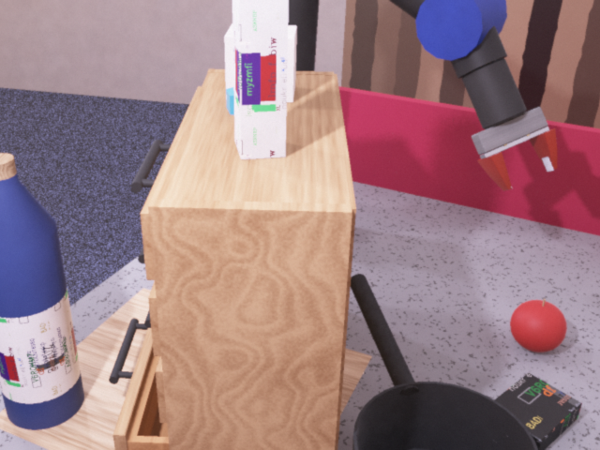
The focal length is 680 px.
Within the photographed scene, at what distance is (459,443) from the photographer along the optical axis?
0.733 m

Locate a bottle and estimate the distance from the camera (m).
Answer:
(23, 300), 0.676 m

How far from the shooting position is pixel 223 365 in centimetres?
58.4

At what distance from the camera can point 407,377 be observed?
2.341 feet

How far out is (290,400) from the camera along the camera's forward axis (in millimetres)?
603

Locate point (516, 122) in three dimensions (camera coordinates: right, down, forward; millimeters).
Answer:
(285, -136, 909)

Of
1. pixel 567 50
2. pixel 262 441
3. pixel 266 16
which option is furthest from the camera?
pixel 567 50

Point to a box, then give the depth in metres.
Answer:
(540, 409), 0.779 metres

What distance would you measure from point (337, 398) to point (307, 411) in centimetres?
3.1

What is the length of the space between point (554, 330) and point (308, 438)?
405 millimetres

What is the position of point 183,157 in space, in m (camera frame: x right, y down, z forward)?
(-0.103, -0.060, 0.597)

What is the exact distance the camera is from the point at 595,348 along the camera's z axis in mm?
921

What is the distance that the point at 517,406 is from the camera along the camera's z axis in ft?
2.565

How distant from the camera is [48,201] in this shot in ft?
9.067

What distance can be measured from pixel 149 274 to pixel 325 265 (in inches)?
5.84

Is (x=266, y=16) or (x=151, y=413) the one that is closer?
(x=266, y=16)

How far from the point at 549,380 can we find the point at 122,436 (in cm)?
52.7

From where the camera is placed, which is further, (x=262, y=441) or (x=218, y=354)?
(x=262, y=441)

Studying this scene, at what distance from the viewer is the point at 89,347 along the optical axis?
886mm
